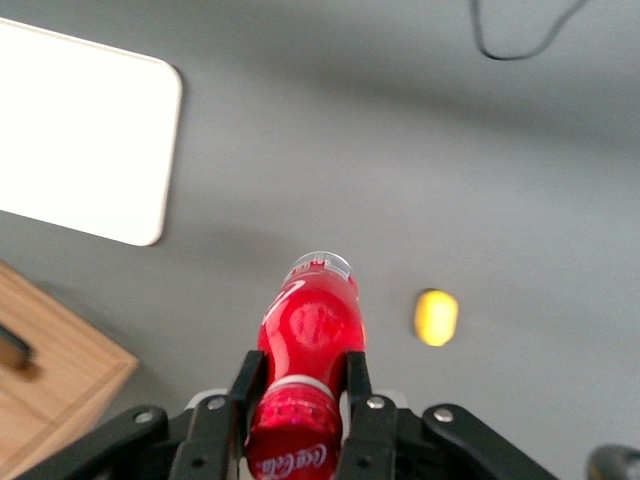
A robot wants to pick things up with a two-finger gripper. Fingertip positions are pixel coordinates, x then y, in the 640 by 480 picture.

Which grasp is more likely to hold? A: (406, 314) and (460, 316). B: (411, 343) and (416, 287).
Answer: A

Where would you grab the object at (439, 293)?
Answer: [[410, 313], [457, 318]]

